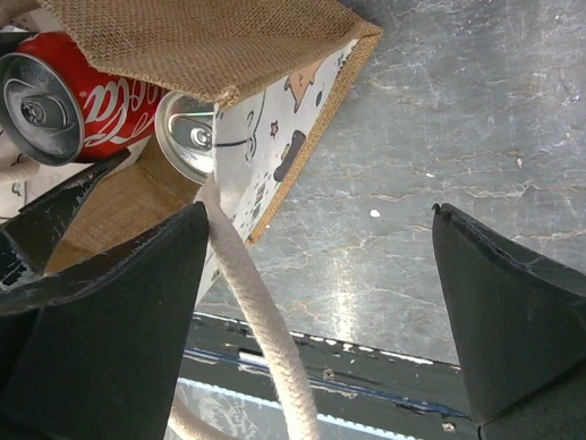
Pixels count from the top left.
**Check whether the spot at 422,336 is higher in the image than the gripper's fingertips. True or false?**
false

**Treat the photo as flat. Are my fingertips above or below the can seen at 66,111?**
below

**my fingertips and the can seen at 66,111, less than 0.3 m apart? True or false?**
true

